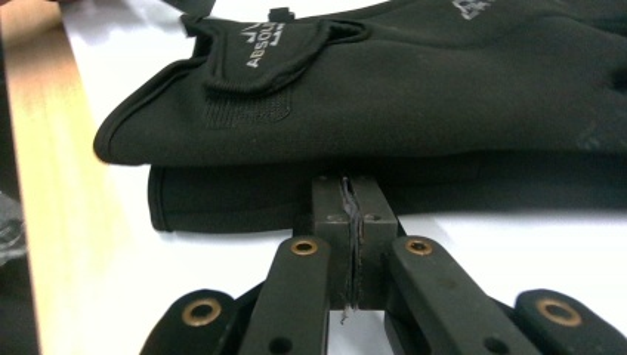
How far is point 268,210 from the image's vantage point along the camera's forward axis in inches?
4.25

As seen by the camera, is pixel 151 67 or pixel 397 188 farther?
pixel 151 67

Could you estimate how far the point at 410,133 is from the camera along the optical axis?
0.089 meters

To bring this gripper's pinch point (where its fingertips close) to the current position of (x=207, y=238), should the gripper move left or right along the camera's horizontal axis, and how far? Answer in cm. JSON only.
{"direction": "left", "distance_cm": 4.6}

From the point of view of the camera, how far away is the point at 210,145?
9.0 cm

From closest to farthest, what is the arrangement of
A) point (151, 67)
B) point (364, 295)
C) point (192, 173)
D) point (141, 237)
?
1. point (364, 295)
2. point (192, 173)
3. point (141, 237)
4. point (151, 67)

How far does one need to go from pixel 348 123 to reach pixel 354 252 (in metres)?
0.035

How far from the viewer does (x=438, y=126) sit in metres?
0.089

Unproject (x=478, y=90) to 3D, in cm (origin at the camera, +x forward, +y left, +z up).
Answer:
(9.4, -4.9, 2.5)

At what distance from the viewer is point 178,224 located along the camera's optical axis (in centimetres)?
10.9

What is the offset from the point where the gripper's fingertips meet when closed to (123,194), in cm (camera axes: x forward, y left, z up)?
(3.5, 9.6, -0.1)

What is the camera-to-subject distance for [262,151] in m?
0.089

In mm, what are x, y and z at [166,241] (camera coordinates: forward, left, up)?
(117, 53, -24)

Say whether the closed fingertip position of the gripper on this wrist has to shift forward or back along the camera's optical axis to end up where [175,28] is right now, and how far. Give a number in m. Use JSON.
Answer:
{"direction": "forward", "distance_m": 0.083}

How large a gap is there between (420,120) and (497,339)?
0.188 ft

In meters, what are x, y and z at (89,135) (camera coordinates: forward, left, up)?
(0.168, 0.118, 0.022)

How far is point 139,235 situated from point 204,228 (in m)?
0.040

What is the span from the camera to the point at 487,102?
0.299 ft

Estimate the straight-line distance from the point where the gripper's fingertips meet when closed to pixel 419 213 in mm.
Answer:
29

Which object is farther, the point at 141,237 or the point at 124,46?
the point at 124,46

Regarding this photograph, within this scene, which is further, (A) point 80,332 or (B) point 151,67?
(B) point 151,67

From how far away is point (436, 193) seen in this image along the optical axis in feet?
0.370

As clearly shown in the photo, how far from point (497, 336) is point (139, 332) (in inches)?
4.70

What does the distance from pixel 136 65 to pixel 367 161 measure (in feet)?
0.513

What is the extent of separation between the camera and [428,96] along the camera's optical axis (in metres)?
0.092

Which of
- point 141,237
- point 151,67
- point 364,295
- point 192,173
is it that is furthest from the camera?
point 151,67

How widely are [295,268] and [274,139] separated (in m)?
0.038
